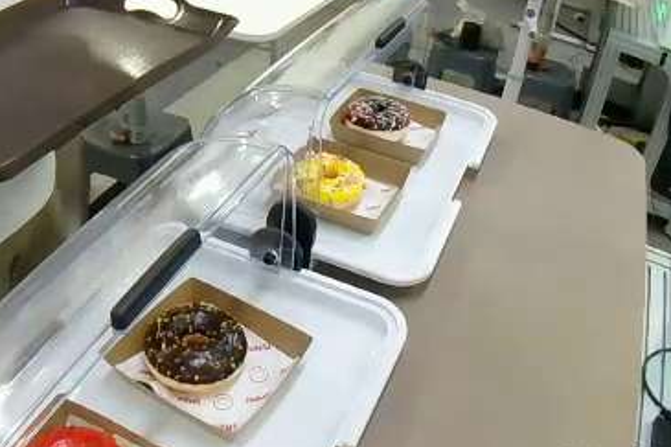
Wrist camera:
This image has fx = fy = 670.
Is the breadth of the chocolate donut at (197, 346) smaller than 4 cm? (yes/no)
no

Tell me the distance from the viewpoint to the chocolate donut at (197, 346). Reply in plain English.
The range from the camera to the chocolate donut at (197, 346) is 22.8 in.

